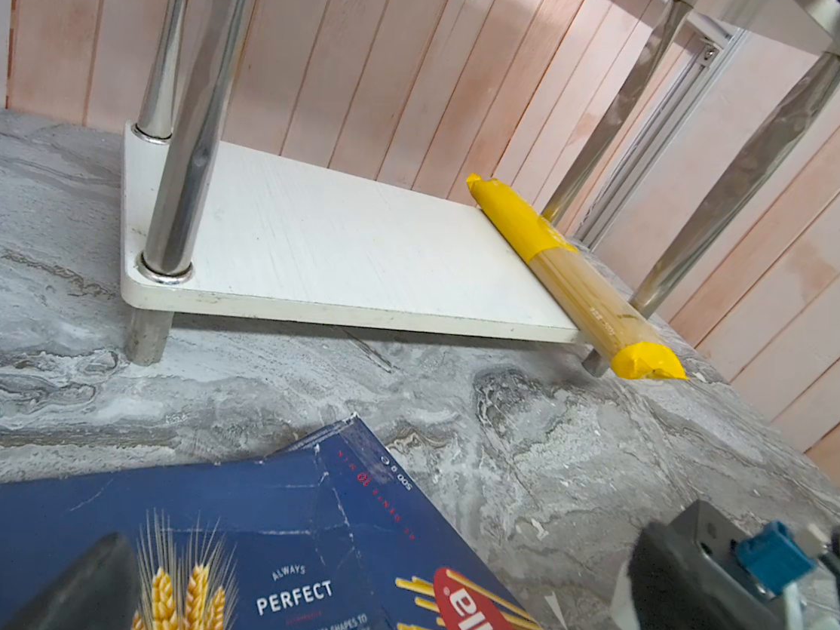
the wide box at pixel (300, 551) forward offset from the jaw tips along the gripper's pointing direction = 0.059 m.
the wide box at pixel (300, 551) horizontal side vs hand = Left.
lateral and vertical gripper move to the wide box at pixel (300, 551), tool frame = Left: 0.031 m / down: 0.084 m.
